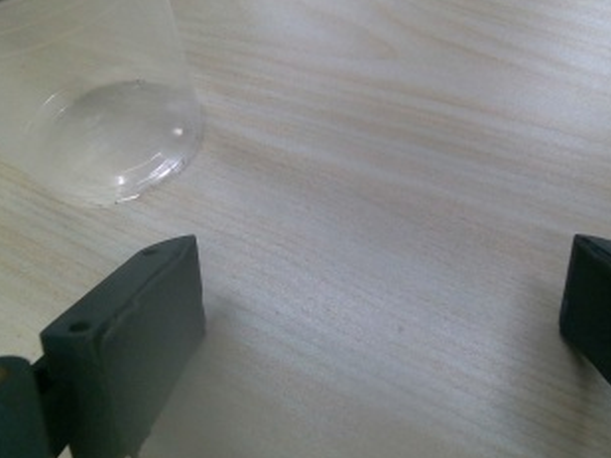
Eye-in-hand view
**Question:** How far away does the surface at [548, 365] sit from the point where this was shot?
A. 3.8 in
B. 7.1 in
**Answer:** A.

**Question:** What is the depth value of the surface at [538, 221]?
A. 2.3 in
B. 1.2 in
C. 4.5 in
**Answer:** C.

**Question:** please estimate depth for the surface at [548, 149]
A. 2.5 in
B. 4.9 in
**Answer:** B.

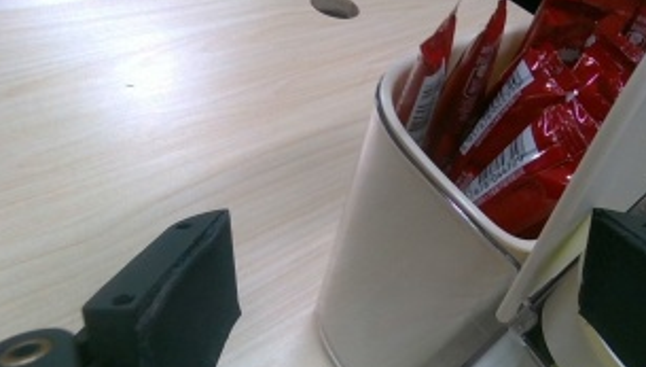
**Question:** How far away does the surface at [327, 164] sit from the point where this was shot?
A. 12.1 in
B. 17.0 in
**Answer:** A.

**Question:** What is the depth value of the surface at [18, 327]?
A. 3.9 in
B. 8.1 in
**Answer:** B.

**Question:** please estimate depth for the surface at [392, 170]
A. 2.6 in
B. 18.6 in
C. 5.1 in
D. 9.7 in
**Answer:** C.

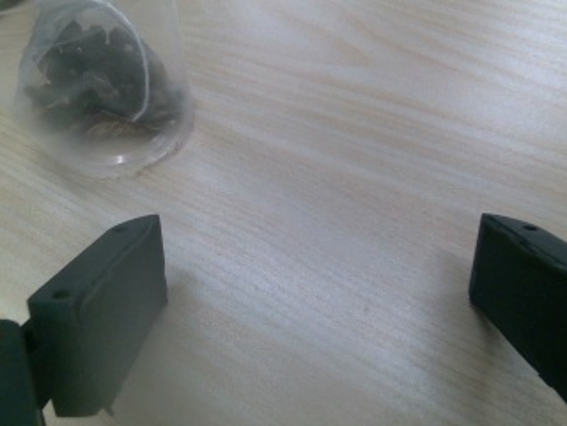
**Question:** How far away does the surface at [378, 245] sit from the point where this was shot?
A. 1.1 in
B. 4.5 in
C. 1.7 in
D. 2.8 in
**Answer:** B.

**Question:** What is the depth value of the surface at [447, 318]?
A. 11.0 in
B. 4.1 in
C. 18.0 in
D. 6.7 in
**Answer:** B.

**Question:** please estimate depth for the surface at [271, 18]
A. 12.4 in
B. 24.1 in
C. 3.3 in
D. 6.4 in
**Answer:** D.

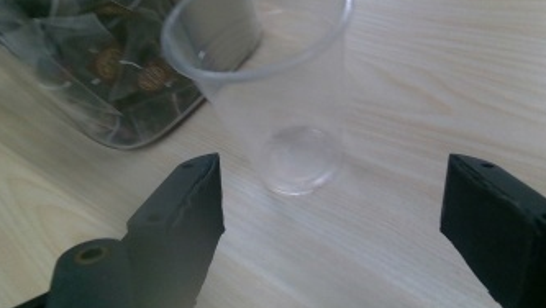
**Question:** How far away does the surface at [373, 290] sit from the point where this was shot?
A. 29.7 in
B. 64.8 in
C. 13.6 in
D. 6.2 in
**Answer:** D.

**Question:** What is the depth value of the surface at [159, 205]?
A. 1.9 in
B. 0.7 in
C. 3.0 in
D. 1.2 in
**Answer:** C.

**Question:** please estimate depth for the surface at [174, 163]
A. 8.9 in
B. 4.3 in
**Answer:** A.

